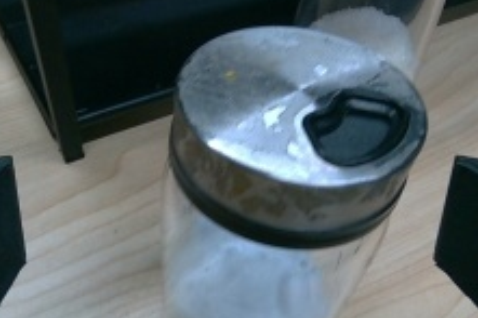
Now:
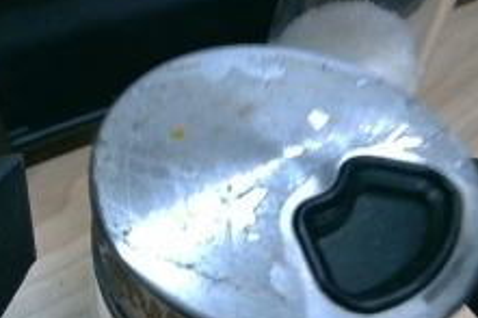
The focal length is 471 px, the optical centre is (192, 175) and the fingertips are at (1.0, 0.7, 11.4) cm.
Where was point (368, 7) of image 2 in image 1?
[373, 13]
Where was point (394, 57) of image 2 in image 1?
[395, 53]
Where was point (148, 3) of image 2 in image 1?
[185, 10]
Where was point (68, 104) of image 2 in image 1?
[121, 90]
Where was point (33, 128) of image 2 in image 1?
[91, 109]
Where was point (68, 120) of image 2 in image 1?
[122, 102]
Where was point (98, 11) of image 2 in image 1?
[143, 16]
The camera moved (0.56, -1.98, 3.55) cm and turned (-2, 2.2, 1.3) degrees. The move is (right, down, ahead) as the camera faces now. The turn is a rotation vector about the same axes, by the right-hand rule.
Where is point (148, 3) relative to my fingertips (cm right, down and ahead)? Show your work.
Same point in image 1: (185, 10)
Lens distortion: small
Corrected for the turn = (185, 10) rotated by (2, -2.2, -1.3) degrees = (163, -9)
Disparity in x = 163 - 148 = 15 px
Pixels from centre = 163 - 192 = -29 px
Depth = (focal length * move right - pixels from centre * move ahead) / disparity = (471 * 0.56 - (-29) * 3.55) / 15 = (263.76 - (-102.95)) / 15 = 366.71 / 15 = 24.4 cm
Right of the camera = (x - centre x) * depth / focal length = (148 - 192) * 24.4 / 471 = -2.3 cm
Down from the camera = (y - centre y) * depth / focal length = (3 - 175) * 24.4 / 471 = -8.9 cm
Offset = (right, down, depth) - fingertips = (-2.3, -8.9, 24.4) - (1.0, 0.7, 11.4) = (-3.3, -9.6, 13.0) cm
Between the fingers? no
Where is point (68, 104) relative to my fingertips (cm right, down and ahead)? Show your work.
Same point in image 1: (121, 90)
Lens distortion: small
Corrected for the turn = (121, 90) rotated by (2, -2.2, -1.3) degrees = (100, 74)
Disparity in x = 100 - 68 = 32 px
Pixels from centre = 100 - 192 = -92 px
Depth = (focal length * move right - pixels from centre * move ahead) / disparity = (471 * 0.56 - (-92) * 3.55) / 32 = (263.76 - (-326.6)) / 32 = 590.36 / 32 = 18.4 cm
Right of the camera = (x - centre x) * depth / focal length = (68 - 192) * 18.4 / 471 = -4.8 cm
Down from the camera = (y - centre y) * depth / focal length = (104 - 175) * 18.4 / 471 = -2.8 cm
Offset = (right, down, depth) - fingertips = (-4.8, -2.8, 18.4) - (1.0, 0.7, 11.4) = (-5.8, -3.5, 7.0) cm
Between the fingers? no
